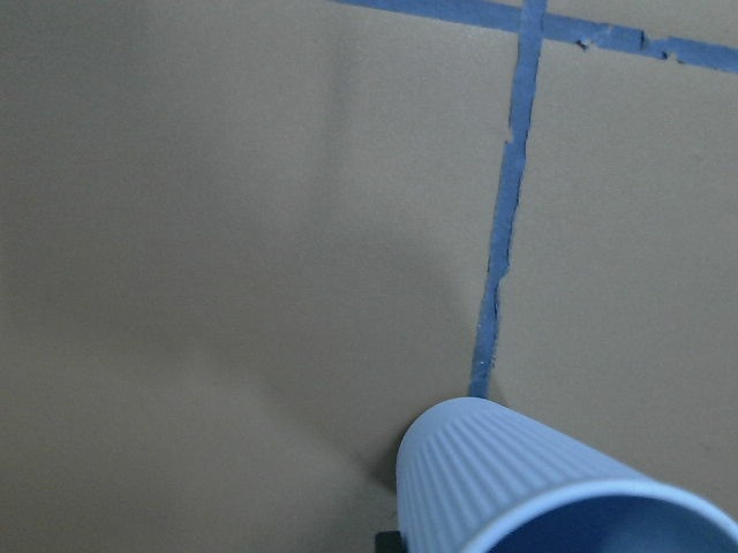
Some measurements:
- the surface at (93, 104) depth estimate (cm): 20
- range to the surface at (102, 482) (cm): 21
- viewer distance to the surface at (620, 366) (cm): 23
